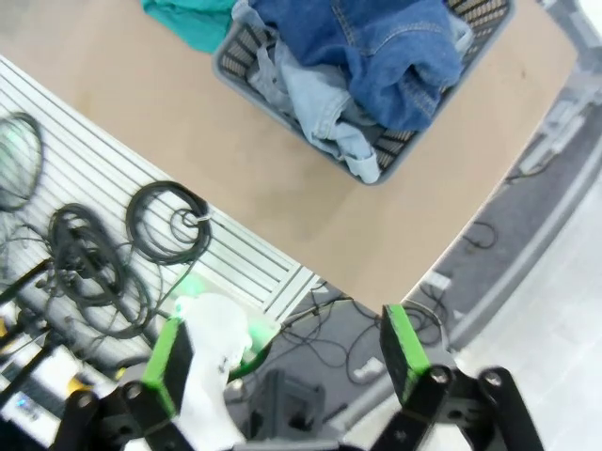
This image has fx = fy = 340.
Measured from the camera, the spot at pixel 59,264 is 0.636 m away.
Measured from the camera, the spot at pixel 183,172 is 0.472 m away.
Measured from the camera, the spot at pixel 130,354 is 0.755 m away.
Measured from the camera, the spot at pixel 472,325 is 1.495 m away.
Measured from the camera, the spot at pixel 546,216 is 1.346 m away.
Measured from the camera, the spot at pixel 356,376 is 1.675 m away.
